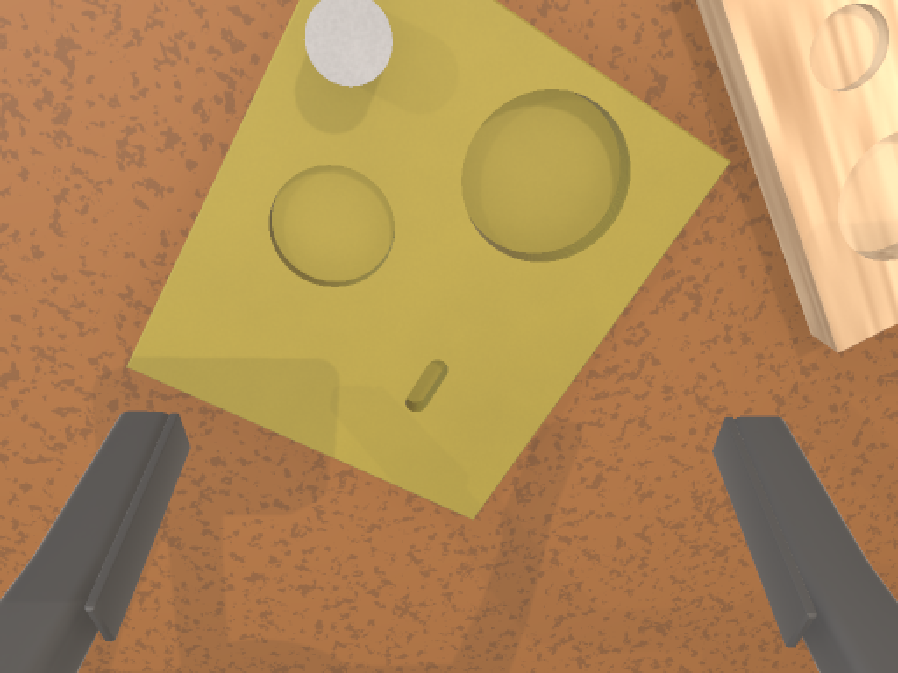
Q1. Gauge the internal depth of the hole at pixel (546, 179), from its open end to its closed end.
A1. 0.008 m.

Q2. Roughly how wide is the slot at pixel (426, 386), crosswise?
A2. 0.006 m.

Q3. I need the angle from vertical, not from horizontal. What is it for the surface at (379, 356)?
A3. 90 degrees.

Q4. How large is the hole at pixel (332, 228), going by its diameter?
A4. 0.030 m.

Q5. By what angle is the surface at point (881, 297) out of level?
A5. 0 degrees.

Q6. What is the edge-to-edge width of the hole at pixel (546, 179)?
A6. 0.041 m.

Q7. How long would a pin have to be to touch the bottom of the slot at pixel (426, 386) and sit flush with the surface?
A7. 0.006 m.

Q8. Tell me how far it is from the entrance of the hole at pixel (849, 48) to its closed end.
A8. 0.004 m.

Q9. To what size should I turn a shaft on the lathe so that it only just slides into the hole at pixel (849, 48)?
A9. 0.018 m.

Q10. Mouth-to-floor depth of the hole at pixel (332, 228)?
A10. 0.004 m.

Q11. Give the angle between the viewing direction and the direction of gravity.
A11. 24 degrees.

